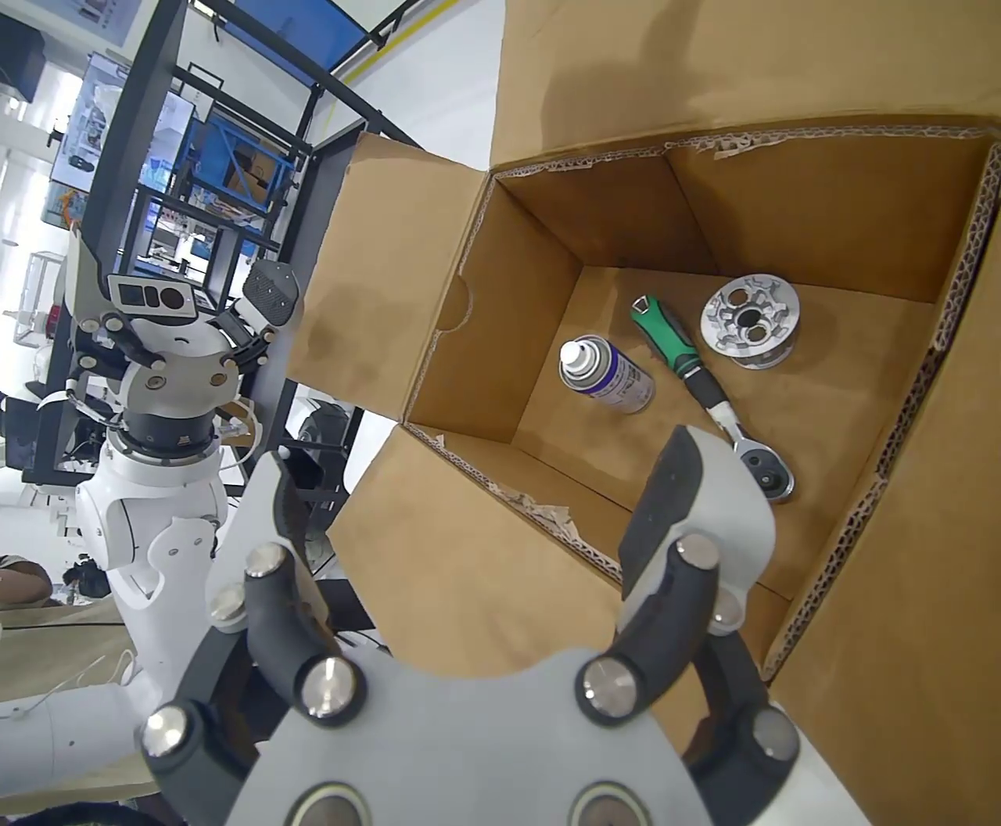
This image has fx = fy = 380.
If a grasp were aimed at the exact centre of this view, on which side of the box at column 672, row 150 would the gripper close, left or right?
Left
Suppose I mirror this picture across its horizontal axis. Would the box at column 672, row 150 then appear on the left or right?
Right
